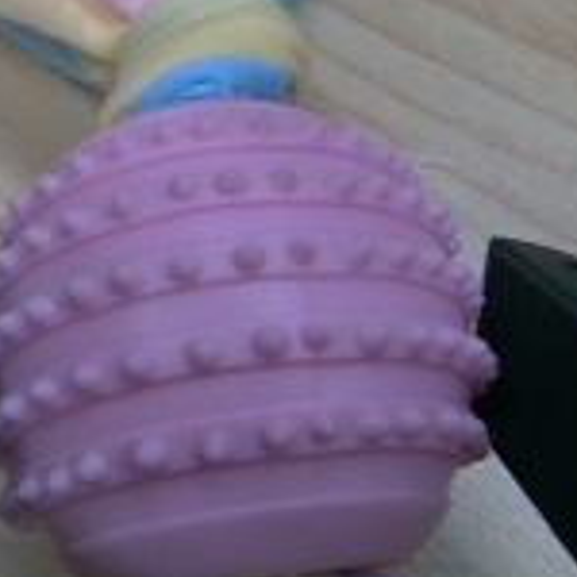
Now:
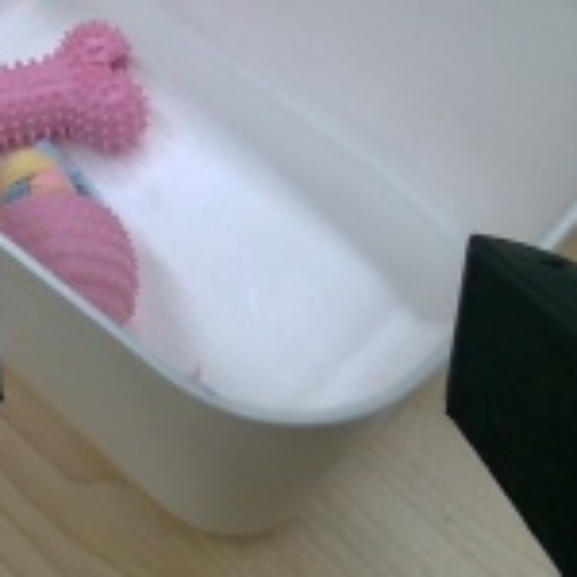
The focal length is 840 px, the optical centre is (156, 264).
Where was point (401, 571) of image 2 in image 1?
out of view
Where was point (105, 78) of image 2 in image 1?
out of view
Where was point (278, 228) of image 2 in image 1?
out of view
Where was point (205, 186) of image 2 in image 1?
out of view
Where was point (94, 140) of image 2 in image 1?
out of view
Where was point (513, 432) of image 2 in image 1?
on the gripper
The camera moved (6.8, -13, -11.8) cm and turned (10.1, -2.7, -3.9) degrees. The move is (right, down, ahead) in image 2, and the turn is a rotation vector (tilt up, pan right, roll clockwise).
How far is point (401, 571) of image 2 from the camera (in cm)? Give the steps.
Match in image 1: out of view, so can't triangulate
Estimated depth ≈ 27.1 cm
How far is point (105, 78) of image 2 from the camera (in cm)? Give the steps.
Match in image 1: out of view, so can't triangulate
Estimated depth ≈ 33.0 cm
